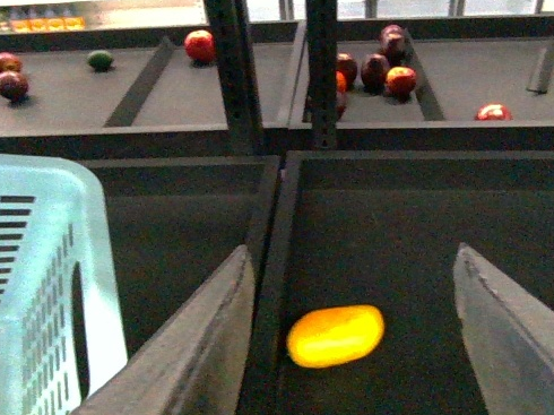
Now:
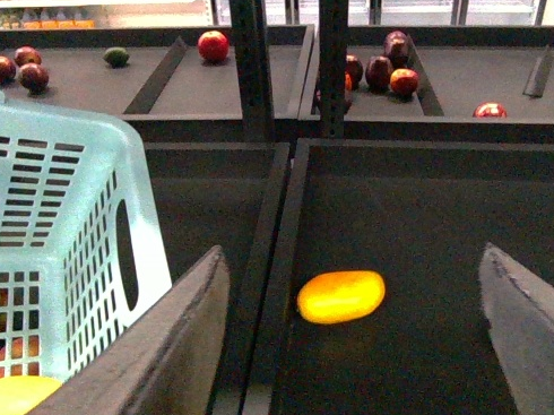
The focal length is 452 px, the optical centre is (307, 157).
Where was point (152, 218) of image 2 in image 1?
[108, 287]
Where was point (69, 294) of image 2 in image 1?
[26, 362]
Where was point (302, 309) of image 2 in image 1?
[292, 352]
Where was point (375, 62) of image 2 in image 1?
[370, 60]
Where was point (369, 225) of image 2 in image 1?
[365, 247]
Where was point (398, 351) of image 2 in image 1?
[399, 398]
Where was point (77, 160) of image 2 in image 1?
[28, 211]
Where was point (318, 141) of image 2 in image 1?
[309, 154]
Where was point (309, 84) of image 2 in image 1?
[300, 87]
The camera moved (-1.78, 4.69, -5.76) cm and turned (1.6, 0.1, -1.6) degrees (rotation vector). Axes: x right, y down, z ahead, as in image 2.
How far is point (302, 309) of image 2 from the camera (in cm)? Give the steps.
In image 1: (292, 352)
Lens distortion: small
With the camera's turn undone = (292, 352) rotated by (-1.6, -0.1, 1.6) degrees = (285, 367)
Disparity in y = 367 − 309 = 58 px
Pixels from centre = 367 − 157 = 210 px
Depth = (focal length × move down − pixels from centre × move ahead) / disparity = (452 × 4.69 − 210 × (-5.76)) / 58 = (2119.88 − (-1209.6)) / 58 = 3329.48 / 58 = 57.4 cm
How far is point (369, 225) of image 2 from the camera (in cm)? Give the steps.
In image 1: (365, 247)
Lens distortion: small
With the camera's turn undone = (365, 247) rotated by (-1.6, -0.1, 1.6) degrees = (362, 262)
Disparity in y = 262 − 225 = 37 px
Pixels from centre = 262 − 157 = 105 px
Depth = (focal length × move down − pixels from centre × move ahead) / disparity = (452 × 4.69 − 105 × (-5.76)) / 37 = (2119.88 − (-604.8)) / 37 = 2724.68 / 37 = 73.6 cm
